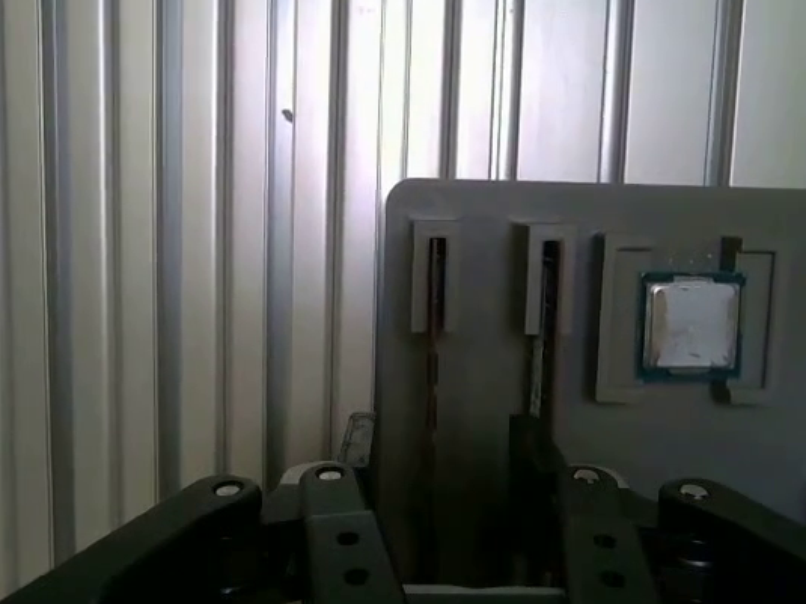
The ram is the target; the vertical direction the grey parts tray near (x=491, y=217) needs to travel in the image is down.
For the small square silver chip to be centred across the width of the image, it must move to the left.
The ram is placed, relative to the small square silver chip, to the left in this shot.
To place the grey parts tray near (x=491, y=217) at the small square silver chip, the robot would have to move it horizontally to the right in the image.
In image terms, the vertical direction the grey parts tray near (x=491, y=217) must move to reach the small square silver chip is down.
